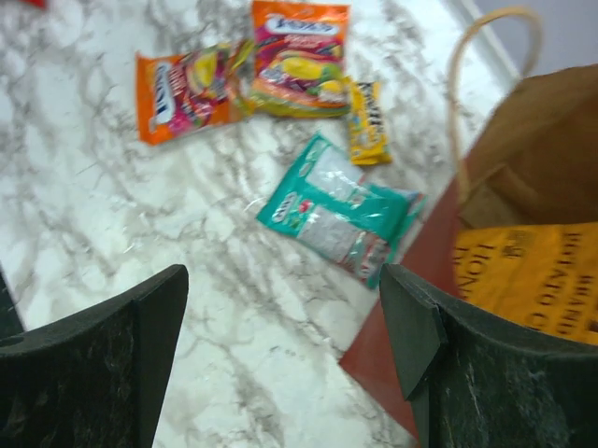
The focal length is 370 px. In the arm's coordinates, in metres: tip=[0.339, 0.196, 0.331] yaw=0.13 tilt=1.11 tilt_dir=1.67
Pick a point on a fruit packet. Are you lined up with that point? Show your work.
Fruit packet: pixel (300, 36)
Where the gripper would land, going straight down: (273, 298)
Offset right in the image: about 0.032 m
Offset up in the image: about 0.340 m
Image right, in the arm's axes = (cos(yaw), sin(yaw)) = (cos(0.13), sin(0.13)) = (0.992, 0.130)
Image up, in the arm's axes = (-sin(yaw), cos(yaw)) = (-0.130, 0.992)
Move = offset right * image right + offset up * image up = 0.032 * (0.992, 0.130) + 0.340 * (-0.130, 0.992) = (-0.012, 0.341) m
Target = tip + move = (0.339, 0.196) + (-0.012, 0.341) = (0.327, 0.537) m
Distance to move = sqrt((-0.012)^2 + 0.341^2) = 0.341 m
Lined up (within 0.02 m)? 0.341 >= 0.02, so no
